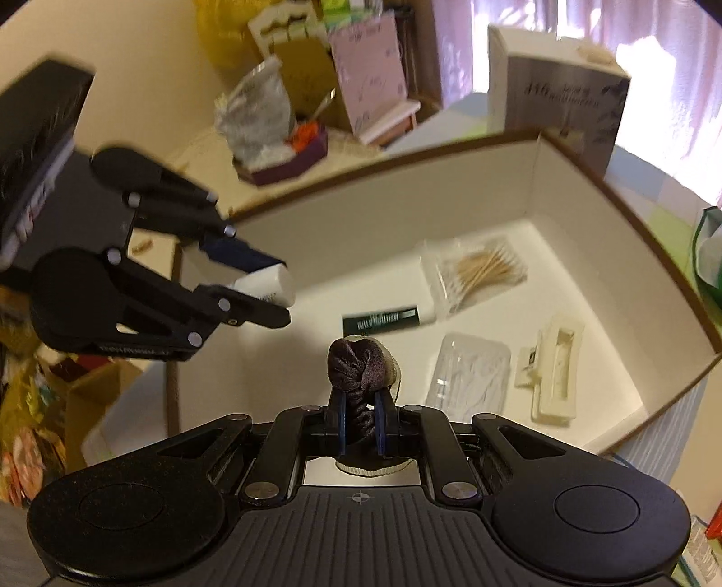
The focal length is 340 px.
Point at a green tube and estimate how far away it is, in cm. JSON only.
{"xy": [381, 319], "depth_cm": 29.7}
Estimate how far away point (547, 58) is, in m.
0.203
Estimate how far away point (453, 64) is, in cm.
119.5
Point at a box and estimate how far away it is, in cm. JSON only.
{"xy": [586, 149], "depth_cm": 27.2}
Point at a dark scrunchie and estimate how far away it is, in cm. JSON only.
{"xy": [361, 366], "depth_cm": 13.3}
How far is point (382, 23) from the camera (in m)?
0.860
